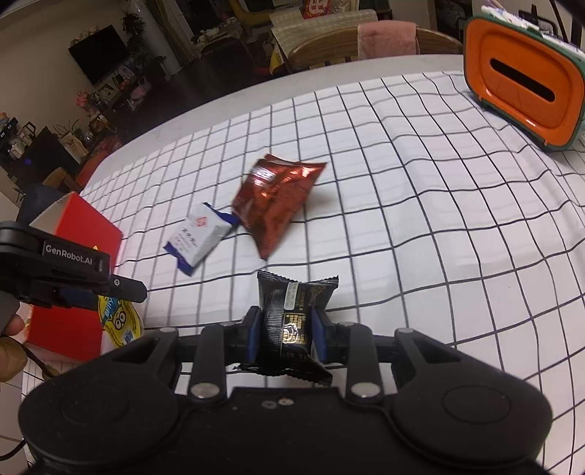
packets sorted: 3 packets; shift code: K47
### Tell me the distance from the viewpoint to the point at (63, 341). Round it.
22 cm.

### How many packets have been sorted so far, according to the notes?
3 packets

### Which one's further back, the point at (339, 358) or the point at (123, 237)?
The point at (123, 237).

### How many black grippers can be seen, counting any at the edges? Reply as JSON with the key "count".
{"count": 2}

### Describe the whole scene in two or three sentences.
A black gripper reaches over a table with a white, grid-patterned cover, with a shiny black packet between its jaws. A reddish-brown packet and a white and blue packet lie further back, and a second black gripper at the left is near a yellow item and a red box. Chairs and other household items are in the background.

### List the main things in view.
black packet, reddish-brown packet, white and blue packet, yellow item, red box, two grippers, table, chairs

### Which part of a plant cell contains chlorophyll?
The chloroplast

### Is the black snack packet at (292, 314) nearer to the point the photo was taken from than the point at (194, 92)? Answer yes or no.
Yes.

